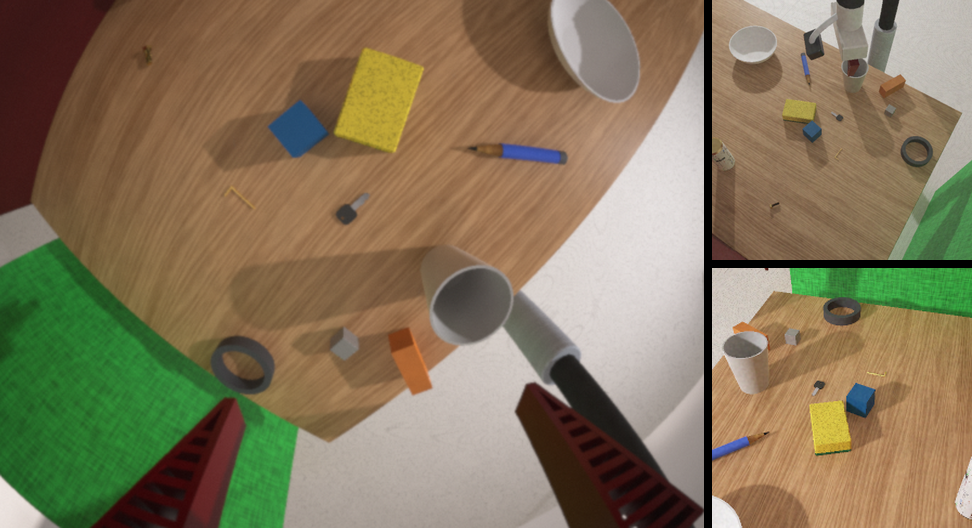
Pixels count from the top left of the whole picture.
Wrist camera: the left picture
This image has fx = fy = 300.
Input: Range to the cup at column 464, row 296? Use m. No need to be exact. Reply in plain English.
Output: The distance from the camera to the cup at column 464, row 296 is 0.35 meters.
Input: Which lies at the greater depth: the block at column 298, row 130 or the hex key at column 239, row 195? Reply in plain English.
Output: In this photo, of the block at column 298, row 130 and the hex key at column 239, row 195, the more distant one is the hex key.
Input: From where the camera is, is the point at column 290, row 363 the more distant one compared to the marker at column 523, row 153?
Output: yes
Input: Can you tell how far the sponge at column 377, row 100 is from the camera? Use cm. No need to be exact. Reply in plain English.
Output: The distance from the camera to the sponge at column 377, row 100 is 27 centimeters.
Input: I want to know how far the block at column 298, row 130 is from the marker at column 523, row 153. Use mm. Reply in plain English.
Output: distance from the block at column 298, row 130 to the marker at column 523, row 153 is roughly 258 millimeters
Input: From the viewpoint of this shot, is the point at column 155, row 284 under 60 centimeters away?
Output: yes
